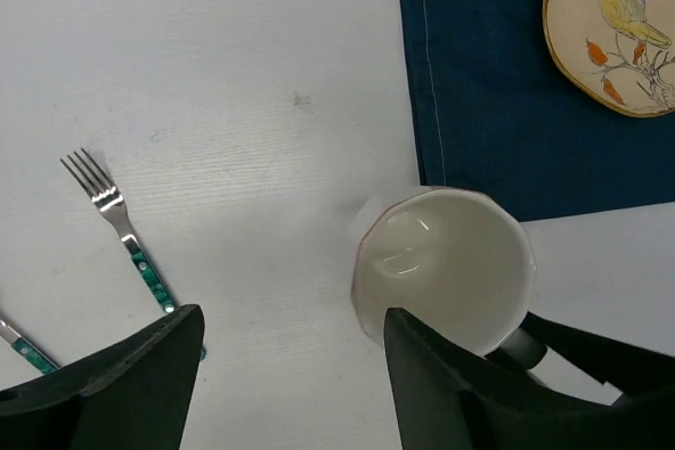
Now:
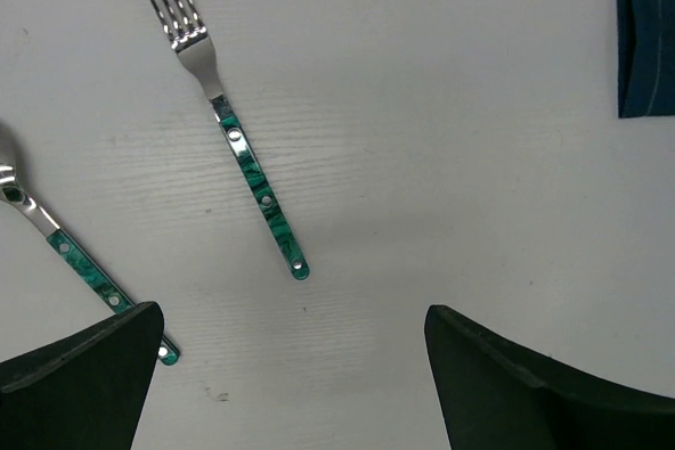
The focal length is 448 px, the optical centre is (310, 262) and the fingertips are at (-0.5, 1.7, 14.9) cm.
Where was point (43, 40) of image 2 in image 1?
out of view
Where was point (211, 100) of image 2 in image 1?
[124, 242]
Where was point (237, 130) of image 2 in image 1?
[144, 263]
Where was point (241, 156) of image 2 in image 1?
[148, 280]
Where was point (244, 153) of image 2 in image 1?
[151, 277]
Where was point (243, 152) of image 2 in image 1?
[150, 277]
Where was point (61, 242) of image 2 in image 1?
[22, 347]
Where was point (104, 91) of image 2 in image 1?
[46, 239]
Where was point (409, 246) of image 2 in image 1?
[277, 331]
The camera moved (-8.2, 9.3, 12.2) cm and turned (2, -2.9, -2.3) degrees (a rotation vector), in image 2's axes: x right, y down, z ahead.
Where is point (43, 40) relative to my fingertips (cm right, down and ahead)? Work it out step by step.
Same point in image 1: out of view, so can't triangulate
Depth by eye ≈ 27.6 cm
Right of the camera ≈ -16.7 cm
Down from the camera ≈ -13.9 cm
From the fingertips = (right, down, depth) − fingertips = (-16.7, -13.9, 27.6) − (-0.5, 1.7, 14.9) = (-16.2, -15.6, 12.7) cm
Between the fingers? no
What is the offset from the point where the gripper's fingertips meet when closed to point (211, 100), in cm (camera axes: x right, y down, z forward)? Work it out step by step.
Same point in image 1: (124, 242)
Lens distortion: small
Corrected for the turn = (124, 242) rotated by (-2, 2.9, 2.3) degrees = (151, 251)
Disparity in y = 251 − 100 = 151 px
Pixels from centre = 251 − 262 = -11 px
Depth = (focal length × move down − pixels from centre × move ahead) ÷ disparity = (448 × 9.3 − (-11) × 12.2) ÷ 151 = (4166.4 − (-134.2)) ÷ 151 = 4300.6 ÷ 151 = 28.5 cm
Right of the camera = (x − centre x) × depth ÷ focal length = (211 − 310) × 28.5 ÷ 448 = -6.3 cm
Down from the camera = (y − centre y) × depth ÷ focal length = (100 − 262) × 28.5 ÷ 448 = -10.3 cm
From the fingertips = (right, down, depth) − fingertips = (-6.3, -10.3, 28.5) − (-0.5, 1.7, 14.9) = (-5.8, -12.0, 13.6) cm
Between the fingers? no
